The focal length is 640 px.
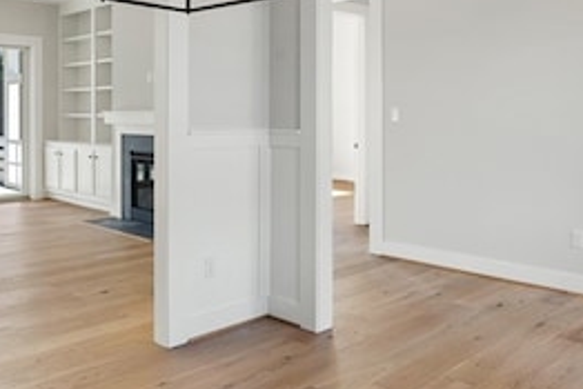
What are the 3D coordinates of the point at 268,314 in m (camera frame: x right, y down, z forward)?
(-0.14, 0.70, 3.81)

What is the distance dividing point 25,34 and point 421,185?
6.17 m

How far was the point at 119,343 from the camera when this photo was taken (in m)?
3.36

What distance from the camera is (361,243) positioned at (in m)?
5.89

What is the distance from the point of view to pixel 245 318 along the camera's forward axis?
3690 millimetres

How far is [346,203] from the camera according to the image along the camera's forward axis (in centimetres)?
842

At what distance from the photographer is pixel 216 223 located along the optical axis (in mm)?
3489

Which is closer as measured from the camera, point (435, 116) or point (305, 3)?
point (305, 3)

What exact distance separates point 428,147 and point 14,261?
11.4 ft

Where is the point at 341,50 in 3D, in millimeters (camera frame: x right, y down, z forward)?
(776, -2257, 9820)

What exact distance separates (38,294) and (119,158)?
3420 mm

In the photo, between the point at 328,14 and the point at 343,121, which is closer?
the point at 328,14

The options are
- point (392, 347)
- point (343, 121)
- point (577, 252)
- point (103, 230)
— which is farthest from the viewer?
point (343, 121)

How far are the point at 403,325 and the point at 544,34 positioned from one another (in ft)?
7.36

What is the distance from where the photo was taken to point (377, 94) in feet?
17.7

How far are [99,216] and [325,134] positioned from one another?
4.76m

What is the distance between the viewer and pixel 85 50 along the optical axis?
8740 millimetres

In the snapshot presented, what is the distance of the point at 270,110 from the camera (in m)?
3.71

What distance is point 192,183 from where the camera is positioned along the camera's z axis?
3332 mm

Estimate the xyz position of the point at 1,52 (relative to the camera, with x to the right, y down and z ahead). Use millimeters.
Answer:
(-3982, -1963, 8617)

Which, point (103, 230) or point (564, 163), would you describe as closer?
point (564, 163)

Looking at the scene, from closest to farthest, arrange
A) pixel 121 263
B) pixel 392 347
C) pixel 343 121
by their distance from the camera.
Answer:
1. pixel 392 347
2. pixel 121 263
3. pixel 343 121

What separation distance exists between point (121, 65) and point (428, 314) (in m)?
5.00
